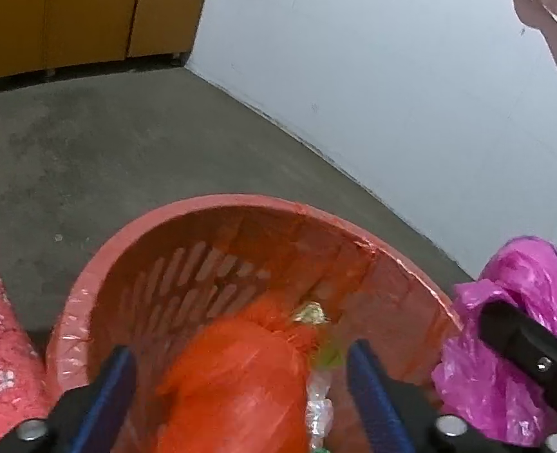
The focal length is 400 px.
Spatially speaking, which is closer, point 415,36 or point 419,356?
point 419,356

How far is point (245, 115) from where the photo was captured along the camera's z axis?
1618 mm

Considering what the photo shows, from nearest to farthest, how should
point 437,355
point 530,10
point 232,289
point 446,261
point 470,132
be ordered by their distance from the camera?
point 437,355
point 232,289
point 530,10
point 470,132
point 446,261

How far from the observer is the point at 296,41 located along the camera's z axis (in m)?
1.412

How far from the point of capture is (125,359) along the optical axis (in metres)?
0.099

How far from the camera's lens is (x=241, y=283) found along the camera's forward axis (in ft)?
1.093

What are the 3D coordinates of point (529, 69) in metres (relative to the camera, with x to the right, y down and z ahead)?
(0.733, -0.458, 0.914)

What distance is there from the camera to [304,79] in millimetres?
1451

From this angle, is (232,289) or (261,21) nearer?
(232,289)

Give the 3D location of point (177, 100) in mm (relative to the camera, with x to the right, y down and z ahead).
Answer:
(-407, -521, 1539)

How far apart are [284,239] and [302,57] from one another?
1.283m

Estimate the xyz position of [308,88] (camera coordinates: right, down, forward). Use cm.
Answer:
(12.1, -52.5, 144.9)

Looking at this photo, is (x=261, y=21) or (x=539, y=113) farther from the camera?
(x=261, y=21)

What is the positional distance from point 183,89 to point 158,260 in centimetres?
155.2

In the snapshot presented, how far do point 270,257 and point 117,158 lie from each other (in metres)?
0.958

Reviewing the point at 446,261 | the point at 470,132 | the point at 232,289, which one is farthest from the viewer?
the point at 446,261

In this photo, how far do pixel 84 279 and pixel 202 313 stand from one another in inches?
6.27

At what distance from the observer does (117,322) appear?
0.708 ft

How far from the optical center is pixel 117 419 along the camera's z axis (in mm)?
85

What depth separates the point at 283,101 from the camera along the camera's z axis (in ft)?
5.085

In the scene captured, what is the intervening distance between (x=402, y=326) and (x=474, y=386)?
0.174 m

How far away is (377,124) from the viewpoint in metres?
1.317

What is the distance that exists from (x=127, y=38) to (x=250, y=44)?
532mm
